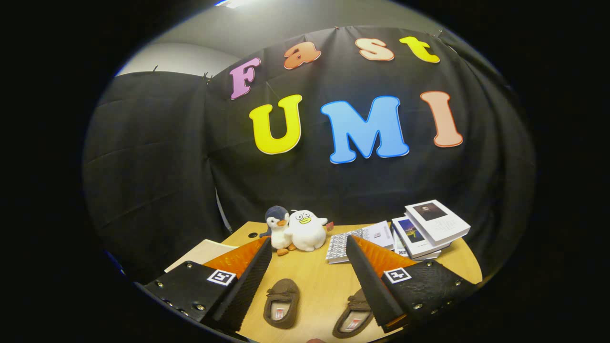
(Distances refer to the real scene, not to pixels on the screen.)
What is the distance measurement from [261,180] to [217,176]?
451 millimetres

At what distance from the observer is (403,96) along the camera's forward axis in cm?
49.2

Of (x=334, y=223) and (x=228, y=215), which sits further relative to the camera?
(x=228, y=215)

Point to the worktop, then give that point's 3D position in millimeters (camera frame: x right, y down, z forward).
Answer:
(319, 281), at (31, 393, 406)

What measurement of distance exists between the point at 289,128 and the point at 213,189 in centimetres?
81.8

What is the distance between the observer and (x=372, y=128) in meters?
0.580

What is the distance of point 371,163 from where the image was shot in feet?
2.044

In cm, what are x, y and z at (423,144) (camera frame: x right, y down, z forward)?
(47.6, -15.9, 51.5)

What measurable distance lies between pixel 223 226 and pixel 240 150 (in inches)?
28.50

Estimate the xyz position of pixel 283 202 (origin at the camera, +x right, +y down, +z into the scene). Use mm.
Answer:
(-146, 156, 852)

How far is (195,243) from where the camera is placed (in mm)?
797

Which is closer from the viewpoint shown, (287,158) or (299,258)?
(299,258)

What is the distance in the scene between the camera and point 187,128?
0.838 m

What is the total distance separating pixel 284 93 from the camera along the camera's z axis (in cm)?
69.3

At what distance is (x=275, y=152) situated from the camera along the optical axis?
78.5 cm

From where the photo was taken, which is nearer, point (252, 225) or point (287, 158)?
point (287, 158)

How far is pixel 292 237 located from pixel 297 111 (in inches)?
25.48

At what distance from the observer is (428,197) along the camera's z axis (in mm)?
558
